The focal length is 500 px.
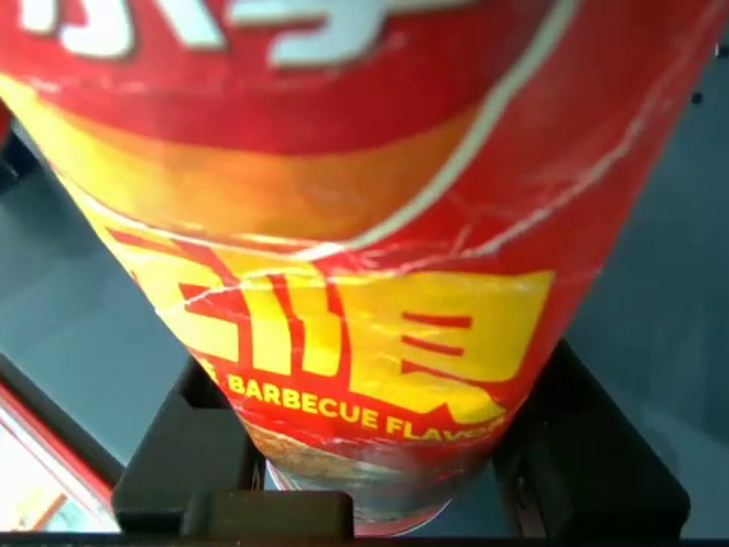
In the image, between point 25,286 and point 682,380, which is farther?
point 25,286

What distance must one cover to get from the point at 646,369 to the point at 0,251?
33.2cm

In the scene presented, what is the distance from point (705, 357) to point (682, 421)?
0.094ft

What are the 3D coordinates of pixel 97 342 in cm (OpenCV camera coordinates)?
(-13.0, 3.4, 23.4)

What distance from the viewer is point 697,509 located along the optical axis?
18.0cm

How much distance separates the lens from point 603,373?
207mm

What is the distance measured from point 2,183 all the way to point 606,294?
331mm

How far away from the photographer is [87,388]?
0.733ft

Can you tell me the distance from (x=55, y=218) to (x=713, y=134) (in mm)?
351

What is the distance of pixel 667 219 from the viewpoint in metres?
0.233

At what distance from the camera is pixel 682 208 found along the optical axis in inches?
9.21

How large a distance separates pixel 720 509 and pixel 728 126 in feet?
0.574

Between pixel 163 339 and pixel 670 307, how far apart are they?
0.225m

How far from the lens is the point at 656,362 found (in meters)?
0.206

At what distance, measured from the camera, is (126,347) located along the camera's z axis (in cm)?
23.2

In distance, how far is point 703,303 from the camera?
8.41 inches

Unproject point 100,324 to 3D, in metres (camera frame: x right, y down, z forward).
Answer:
(-0.131, 0.025, 0.240)

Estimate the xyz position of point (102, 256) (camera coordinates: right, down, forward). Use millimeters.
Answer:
(-141, -9, 259)

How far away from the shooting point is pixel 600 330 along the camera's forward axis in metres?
0.216
